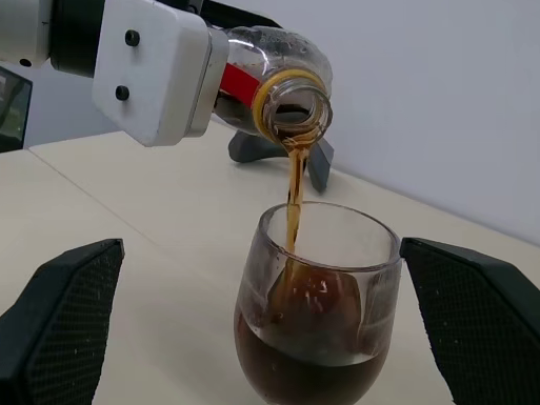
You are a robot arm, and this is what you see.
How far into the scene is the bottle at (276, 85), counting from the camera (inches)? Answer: Roughly 6.1 in from the viewpoint.
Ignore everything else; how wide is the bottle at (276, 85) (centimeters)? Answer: The bottle at (276, 85): about 4.1 cm.
